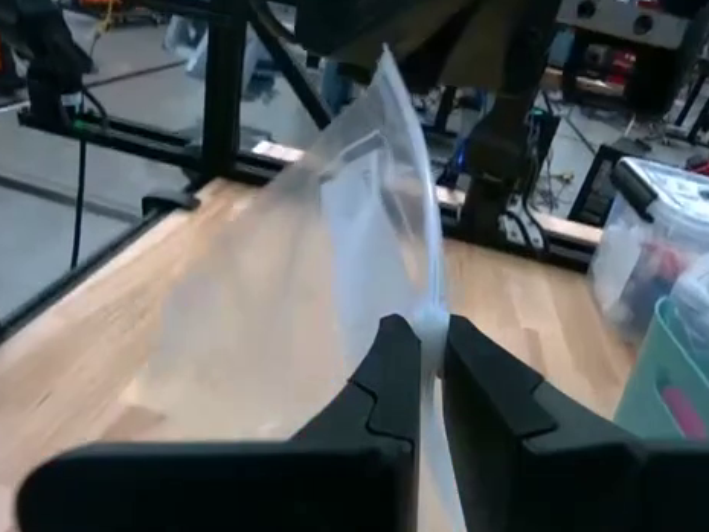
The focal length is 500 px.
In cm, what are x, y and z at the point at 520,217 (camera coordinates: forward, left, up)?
(66.4, -22.7, 6.7)

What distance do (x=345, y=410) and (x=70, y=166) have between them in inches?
100.65

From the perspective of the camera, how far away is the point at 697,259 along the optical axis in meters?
0.476

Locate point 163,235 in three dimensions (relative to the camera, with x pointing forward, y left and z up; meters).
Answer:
(0.533, 0.201, 0.033)

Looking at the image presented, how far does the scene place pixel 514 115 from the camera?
0.556m

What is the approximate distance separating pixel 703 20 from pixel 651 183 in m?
0.395

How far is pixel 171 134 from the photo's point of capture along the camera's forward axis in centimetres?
72.4

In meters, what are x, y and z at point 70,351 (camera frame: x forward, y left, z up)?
(0.372, 0.208, -0.063)

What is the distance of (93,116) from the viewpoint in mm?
718

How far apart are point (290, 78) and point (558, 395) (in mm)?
611

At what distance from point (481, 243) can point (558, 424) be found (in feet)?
2.030

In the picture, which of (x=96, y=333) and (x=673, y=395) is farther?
(x=96, y=333)

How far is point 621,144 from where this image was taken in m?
2.444

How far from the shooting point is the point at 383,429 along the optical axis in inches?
2.40

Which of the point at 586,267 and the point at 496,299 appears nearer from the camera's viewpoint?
the point at 496,299

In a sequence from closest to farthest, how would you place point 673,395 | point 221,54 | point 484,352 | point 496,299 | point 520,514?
point 520,514 < point 484,352 < point 673,395 < point 496,299 < point 221,54

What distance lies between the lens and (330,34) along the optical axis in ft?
0.464

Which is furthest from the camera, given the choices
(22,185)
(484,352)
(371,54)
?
(22,185)

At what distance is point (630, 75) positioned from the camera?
17.1 cm

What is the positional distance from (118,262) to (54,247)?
1.475 metres

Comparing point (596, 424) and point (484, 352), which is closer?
point (596, 424)

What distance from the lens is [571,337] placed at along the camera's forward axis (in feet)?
1.688

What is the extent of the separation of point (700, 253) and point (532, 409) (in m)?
0.514
